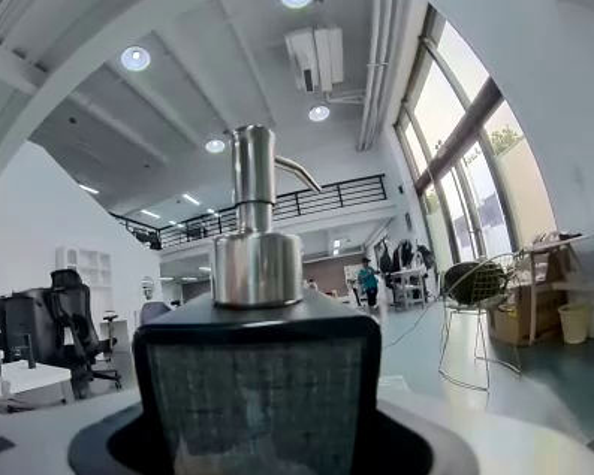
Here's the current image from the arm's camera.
Is the surface at (246, 94) or is the surface at (455, 153) the farther one from the camera?
=> The surface at (246, 94).
does the surface at (436, 187) exceed 7 m in distance from the camera
=> No.
Check whether the distance from the camera to the surface at (145, 100) is below 10 m.
=> Yes.
Of the surface at (139, 117) and the surface at (71, 272), which one is farther from the camera?
=> The surface at (139, 117).
